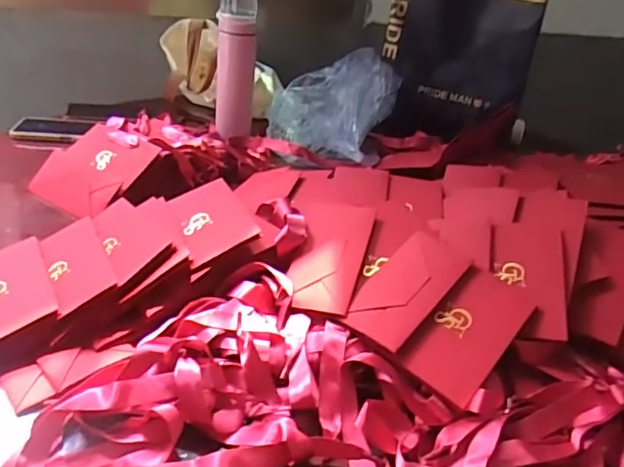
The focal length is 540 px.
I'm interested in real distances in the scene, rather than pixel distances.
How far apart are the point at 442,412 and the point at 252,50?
71.1 cm

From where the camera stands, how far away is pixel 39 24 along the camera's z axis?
3.959 feet

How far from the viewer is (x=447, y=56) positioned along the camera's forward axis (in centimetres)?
107.2

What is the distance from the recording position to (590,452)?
434mm

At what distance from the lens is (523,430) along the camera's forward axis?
17.14 inches

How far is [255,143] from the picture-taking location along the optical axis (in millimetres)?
991

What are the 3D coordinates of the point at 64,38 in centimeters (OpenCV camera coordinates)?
(-57.8, -45.6, 125.0)

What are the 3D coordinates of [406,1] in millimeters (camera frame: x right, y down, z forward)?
(189, -463, 1069)

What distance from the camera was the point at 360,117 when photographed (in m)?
1.022

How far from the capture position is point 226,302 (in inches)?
20.06

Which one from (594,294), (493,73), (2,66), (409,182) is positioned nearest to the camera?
(594,294)

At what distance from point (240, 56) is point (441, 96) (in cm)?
42.5

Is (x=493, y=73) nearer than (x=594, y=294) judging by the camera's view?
No

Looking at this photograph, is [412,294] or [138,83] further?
[138,83]

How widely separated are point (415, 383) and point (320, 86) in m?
0.677

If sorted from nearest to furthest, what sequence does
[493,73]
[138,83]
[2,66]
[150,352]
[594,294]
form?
[150,352], [594,294], [493,73], [2,66], [138,83]

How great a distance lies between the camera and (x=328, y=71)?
1.006m

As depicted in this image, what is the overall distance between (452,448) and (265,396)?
159mm

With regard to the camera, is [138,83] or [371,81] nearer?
[371,81]

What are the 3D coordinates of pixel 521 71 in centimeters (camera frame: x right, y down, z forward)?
(40.7, -31.5, 104.1)

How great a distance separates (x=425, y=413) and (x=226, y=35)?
0.719m

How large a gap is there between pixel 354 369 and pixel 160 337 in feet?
0.575

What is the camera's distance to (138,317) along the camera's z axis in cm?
49.4
